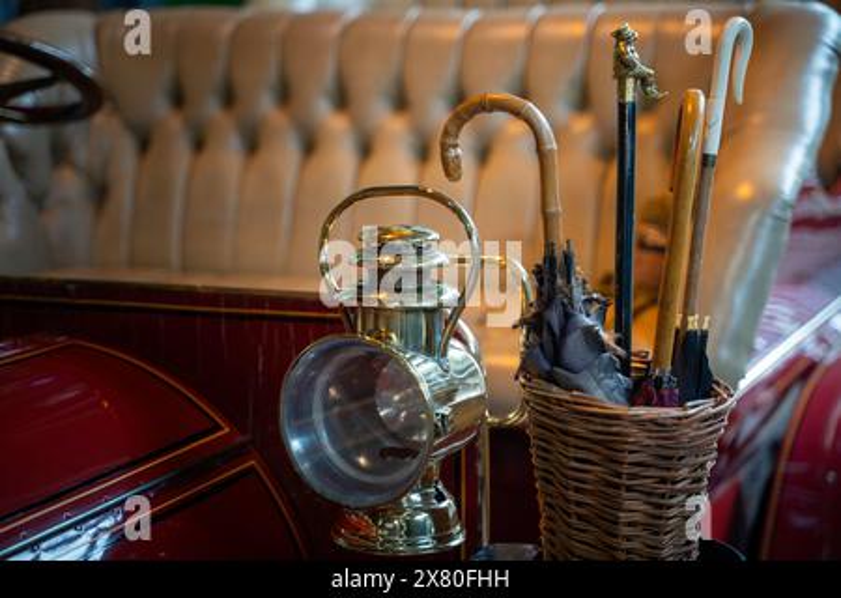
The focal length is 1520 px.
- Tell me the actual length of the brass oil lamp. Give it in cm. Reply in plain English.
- Roughly 35 cm.
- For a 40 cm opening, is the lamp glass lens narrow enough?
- Yep.
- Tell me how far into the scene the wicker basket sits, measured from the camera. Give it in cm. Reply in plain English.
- I'd estimate 134 cm.
